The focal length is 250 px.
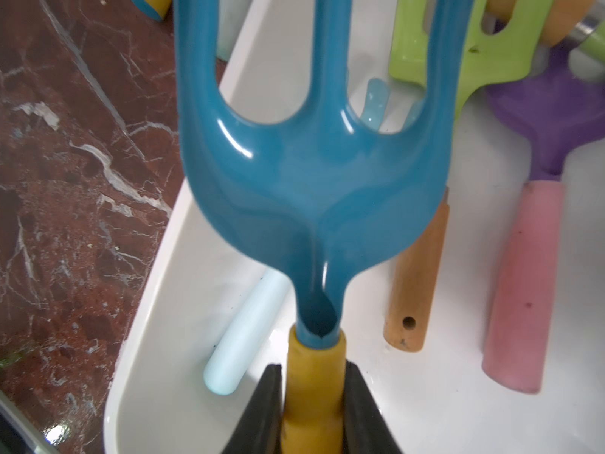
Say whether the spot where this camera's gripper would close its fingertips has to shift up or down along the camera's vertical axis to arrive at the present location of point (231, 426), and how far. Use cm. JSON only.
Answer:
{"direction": "down", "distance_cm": 7.1}

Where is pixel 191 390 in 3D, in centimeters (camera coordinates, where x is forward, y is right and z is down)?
(16.3, -7.0, 9.7)

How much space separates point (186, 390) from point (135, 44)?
9.58 inches

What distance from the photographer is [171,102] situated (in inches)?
7.90

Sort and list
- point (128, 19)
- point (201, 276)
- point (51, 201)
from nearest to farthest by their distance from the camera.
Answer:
1. point (201, 276)
2. point (128, 19)
3. point (51, 201)

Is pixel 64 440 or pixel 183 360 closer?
pixel 183 360

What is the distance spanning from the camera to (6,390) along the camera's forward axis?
0.246 meters

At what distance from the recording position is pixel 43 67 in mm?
230

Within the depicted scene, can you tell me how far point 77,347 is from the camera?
0.740 ft

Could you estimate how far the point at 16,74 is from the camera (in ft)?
0.780

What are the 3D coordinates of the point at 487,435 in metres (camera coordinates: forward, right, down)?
(0.150, 0.112, 0.117)

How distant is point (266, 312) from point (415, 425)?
116 millimetres

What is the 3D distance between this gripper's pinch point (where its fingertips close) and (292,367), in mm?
30

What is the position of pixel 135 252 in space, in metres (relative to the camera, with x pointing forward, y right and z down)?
(0.210, -0.135, 0.019)

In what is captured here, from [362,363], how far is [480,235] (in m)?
0.105

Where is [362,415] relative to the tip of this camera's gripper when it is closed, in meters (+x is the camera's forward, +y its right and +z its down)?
(-0.028, 0.013, -0.004)

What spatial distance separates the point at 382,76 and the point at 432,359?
0.168m

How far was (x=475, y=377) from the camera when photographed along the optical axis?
0.495 feet

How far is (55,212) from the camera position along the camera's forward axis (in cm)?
22.9

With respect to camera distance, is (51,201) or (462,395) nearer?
(462,395)

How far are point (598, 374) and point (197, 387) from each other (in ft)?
0.775

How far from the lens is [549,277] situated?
12.6 cm

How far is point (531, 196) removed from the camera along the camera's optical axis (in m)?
0.131

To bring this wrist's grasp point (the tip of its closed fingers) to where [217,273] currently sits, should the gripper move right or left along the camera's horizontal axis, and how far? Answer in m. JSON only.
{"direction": "left", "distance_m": 0.052}

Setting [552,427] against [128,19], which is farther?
[128,19]

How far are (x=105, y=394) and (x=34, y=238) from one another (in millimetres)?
145

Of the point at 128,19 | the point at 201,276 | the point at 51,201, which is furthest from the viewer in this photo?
the point at 51,201
